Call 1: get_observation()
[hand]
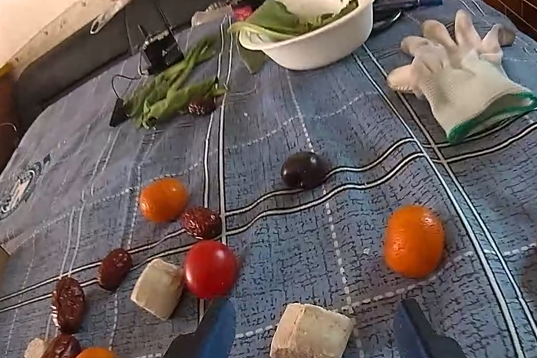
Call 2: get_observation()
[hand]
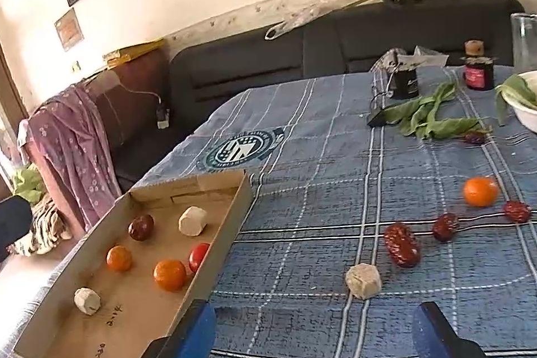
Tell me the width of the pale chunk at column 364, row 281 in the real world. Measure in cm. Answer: 2.8 centimetres
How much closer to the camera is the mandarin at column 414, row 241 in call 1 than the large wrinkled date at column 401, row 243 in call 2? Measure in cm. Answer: 14.1 centimetres
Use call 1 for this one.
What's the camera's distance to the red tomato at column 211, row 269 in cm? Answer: 17.3 centimetres
